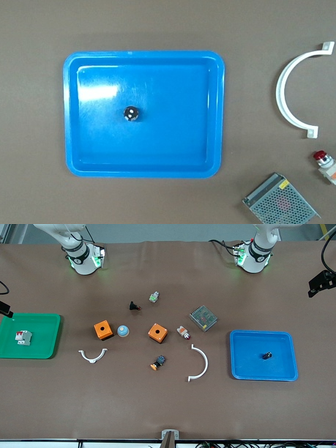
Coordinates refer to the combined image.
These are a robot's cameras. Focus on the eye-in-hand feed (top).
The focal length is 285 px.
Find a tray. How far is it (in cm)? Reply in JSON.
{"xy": [91, 151], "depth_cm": 64.0}
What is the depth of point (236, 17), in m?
0.590
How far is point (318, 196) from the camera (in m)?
0.640
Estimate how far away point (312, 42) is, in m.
0.592
